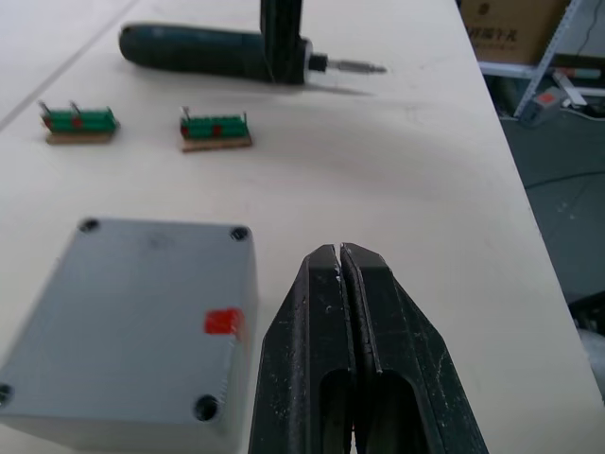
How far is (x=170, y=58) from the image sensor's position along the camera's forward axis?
325 millimetres

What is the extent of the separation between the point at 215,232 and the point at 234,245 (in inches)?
0.43

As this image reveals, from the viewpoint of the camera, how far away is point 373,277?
0.074 m

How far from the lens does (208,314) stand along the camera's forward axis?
5.01 inches

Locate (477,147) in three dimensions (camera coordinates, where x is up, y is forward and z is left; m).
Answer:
(0.061, 0.290, -0.136)

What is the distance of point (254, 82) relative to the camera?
331 millimetres

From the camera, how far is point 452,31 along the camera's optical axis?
1.422ft

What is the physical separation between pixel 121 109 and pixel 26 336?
22.7 cm

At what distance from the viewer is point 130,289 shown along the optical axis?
133 millimetres

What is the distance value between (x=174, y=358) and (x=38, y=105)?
0.937ft

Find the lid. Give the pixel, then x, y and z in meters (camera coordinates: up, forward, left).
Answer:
(133, 303), at (-0.027, 0.129, 0.059)

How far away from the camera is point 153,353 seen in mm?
118

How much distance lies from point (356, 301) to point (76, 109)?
31.4cm

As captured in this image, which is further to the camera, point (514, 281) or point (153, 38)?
point (153, 38)

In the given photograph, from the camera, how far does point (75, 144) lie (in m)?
0.268

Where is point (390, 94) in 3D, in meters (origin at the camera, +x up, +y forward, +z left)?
(0.117, 0.332, -0.077)

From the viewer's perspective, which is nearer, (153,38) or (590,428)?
(590,428)
